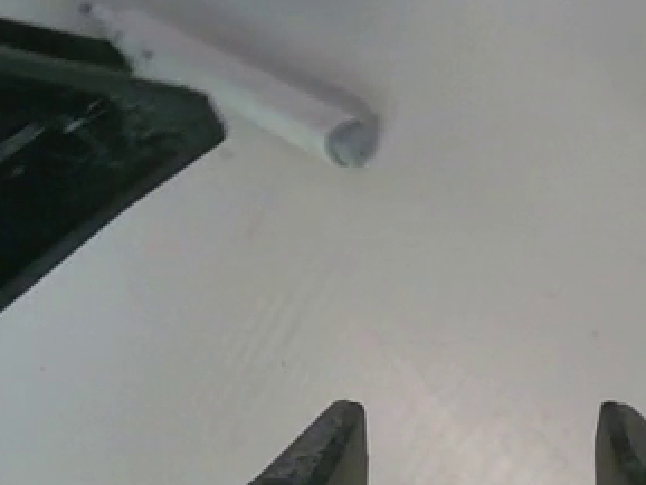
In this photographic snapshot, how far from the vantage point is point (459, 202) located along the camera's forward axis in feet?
0.776

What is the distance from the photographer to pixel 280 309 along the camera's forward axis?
274mm

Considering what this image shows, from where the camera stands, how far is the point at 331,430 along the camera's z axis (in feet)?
0.425

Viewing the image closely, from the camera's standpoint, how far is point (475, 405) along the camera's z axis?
0.775 ft

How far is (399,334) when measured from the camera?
250 millimetres

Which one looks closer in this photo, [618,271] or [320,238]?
[618,271]

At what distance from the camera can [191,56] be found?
290 mm

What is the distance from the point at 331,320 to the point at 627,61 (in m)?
0.104

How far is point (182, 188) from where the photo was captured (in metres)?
0.295

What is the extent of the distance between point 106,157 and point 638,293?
0.390ft

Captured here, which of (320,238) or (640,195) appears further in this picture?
(320,238)

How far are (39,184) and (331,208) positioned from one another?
0.257 feet

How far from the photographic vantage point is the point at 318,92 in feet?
0.860

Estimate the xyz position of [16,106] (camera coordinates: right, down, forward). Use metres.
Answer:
(-0.059, -0.026, 0.206)

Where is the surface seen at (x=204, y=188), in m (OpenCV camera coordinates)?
(-0.032, -0.015, 0.289)

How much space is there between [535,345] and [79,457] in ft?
0.566

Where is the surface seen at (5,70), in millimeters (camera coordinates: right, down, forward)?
(-60, -33, 203)

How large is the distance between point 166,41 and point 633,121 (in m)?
0.146

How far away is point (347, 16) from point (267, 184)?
2.01 inches

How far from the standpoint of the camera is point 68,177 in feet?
0.700
